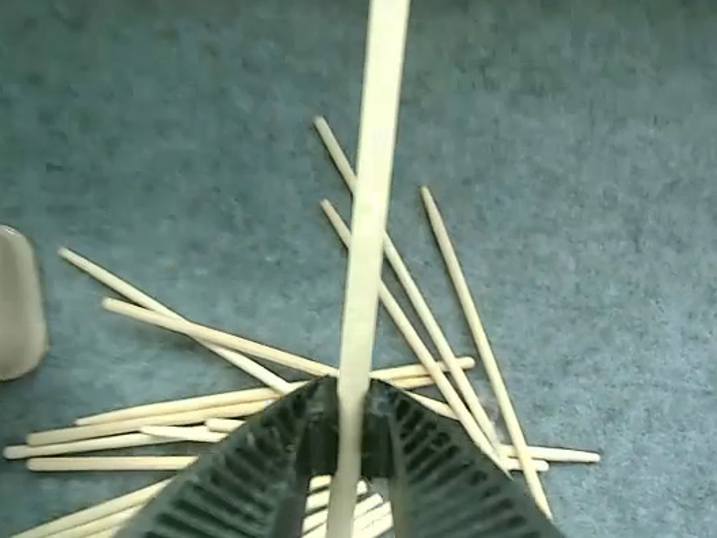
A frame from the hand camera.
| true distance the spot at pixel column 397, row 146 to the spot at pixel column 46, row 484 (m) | 0.235 |
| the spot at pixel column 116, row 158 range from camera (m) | 0.314 |
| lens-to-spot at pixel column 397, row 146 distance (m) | 0.317 |
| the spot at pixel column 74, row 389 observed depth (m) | 0.301 |
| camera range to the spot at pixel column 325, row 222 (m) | 0.312 |
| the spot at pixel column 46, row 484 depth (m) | 0.295 |
